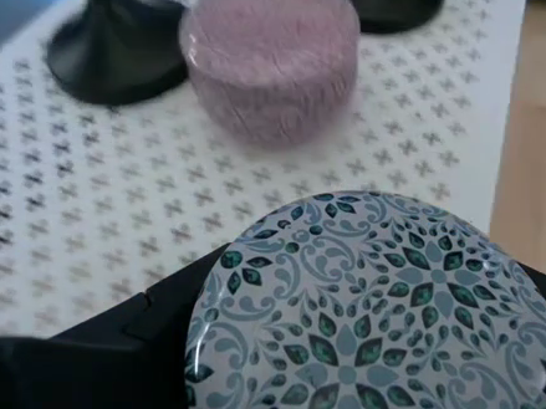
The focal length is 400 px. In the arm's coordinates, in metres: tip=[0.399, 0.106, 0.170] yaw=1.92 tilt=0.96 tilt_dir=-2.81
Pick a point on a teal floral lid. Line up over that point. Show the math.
Teal floral lid: at (367, 306)
Where the gripper would land: (351, 262)
Offset right in the image ≈ -0.002 m
Offset up in the image ≈ -0.025 m
Image right, in the arm's axes = (cos(yaw), sin(yaw)) = (cos(1.92), sin(1.92)) = (-0.342, 0.940)
Image up, in the arm's axes = (-sin(yaw), cos(yaw)) = (-0.940, -0.342)
Move = offset right * image right + offset up * image up = -0.002 * (-0.342, 0.940) + (-0.025) * (-0.940, -0.342) = (0.024, 0.007) m
New position = tip + move = (0.399, 0.106) + (0.024, 0.007) = (0.423, 0.113) m
Length of the move = sqrt(0.024^2 + 0.007^2) = 0.025 m
Already lined up (within 0.02 m)? 0.025 >= 0.02, so no
